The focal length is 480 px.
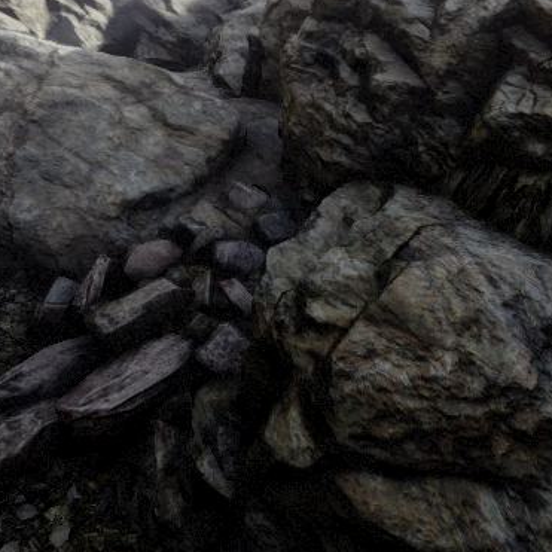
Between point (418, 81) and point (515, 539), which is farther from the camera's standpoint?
point (418, 81)

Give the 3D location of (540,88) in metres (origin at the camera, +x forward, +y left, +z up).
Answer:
(4.40, -2.57, 1.82)

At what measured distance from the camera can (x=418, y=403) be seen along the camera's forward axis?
314cm

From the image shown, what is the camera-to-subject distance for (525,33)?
4811mm

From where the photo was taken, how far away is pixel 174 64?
15.9 metres

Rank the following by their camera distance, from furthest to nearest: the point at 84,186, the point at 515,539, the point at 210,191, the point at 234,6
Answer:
the point at 234,6
the point at 210,191
the point at 84,186
the point at 515,539

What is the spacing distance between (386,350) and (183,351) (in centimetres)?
250

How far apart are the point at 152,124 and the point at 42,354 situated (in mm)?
4000

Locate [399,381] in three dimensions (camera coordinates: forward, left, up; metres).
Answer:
(3.19, -0.83, -0.70)

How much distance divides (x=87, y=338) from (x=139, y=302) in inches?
31.7

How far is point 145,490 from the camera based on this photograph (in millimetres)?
4485

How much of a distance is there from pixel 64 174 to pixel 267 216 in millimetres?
3046

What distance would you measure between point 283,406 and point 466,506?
1380 mm

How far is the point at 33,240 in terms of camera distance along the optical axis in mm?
6835

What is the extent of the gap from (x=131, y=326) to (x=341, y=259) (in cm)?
250

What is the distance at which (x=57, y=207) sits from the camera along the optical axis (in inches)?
272

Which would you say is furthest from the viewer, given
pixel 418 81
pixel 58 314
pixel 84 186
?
pixel 84 186

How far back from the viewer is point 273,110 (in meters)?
9.28

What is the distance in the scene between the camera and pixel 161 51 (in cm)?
1570

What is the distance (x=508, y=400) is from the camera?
125 inches

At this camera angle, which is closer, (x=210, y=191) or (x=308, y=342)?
(x=308, y=342)

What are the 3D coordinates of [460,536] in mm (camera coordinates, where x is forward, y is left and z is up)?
(3058, -1184, -1656)
